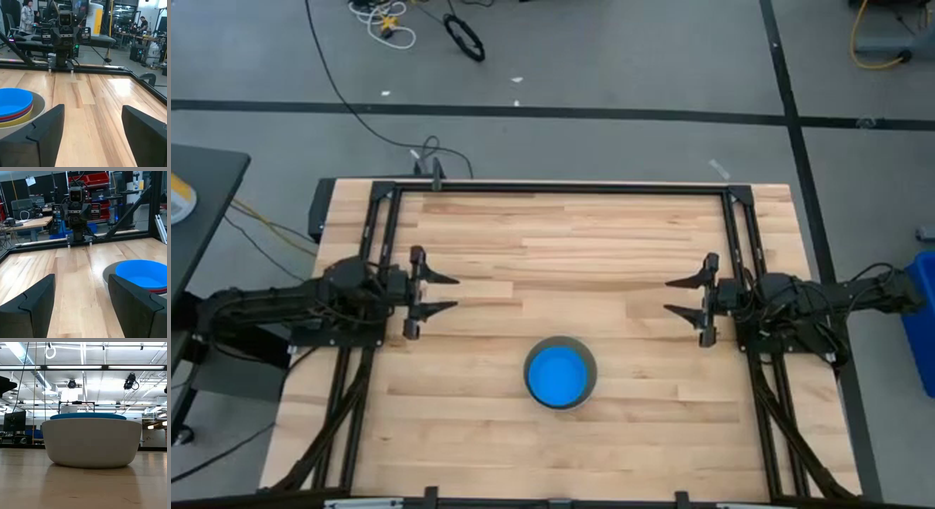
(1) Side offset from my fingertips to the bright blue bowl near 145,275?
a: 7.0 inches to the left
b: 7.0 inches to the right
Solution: b: 7.0 inches to the right
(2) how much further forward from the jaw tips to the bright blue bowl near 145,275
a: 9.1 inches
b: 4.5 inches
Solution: a: 9.1 inches
